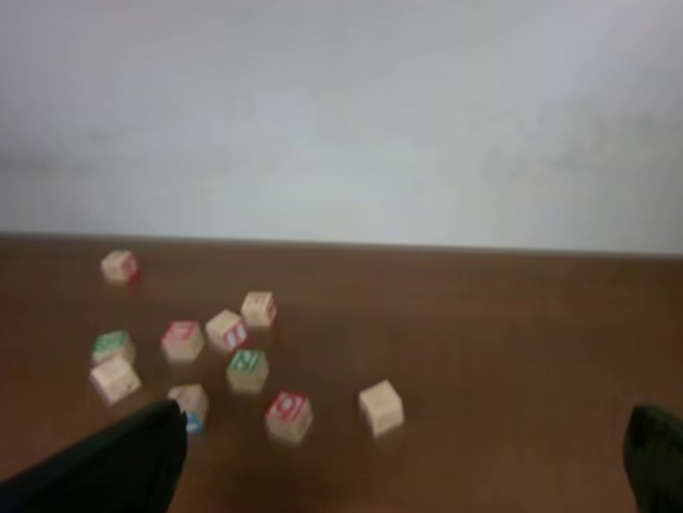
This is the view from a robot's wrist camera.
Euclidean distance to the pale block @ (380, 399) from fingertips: 35 cm
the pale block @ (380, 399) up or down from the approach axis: down
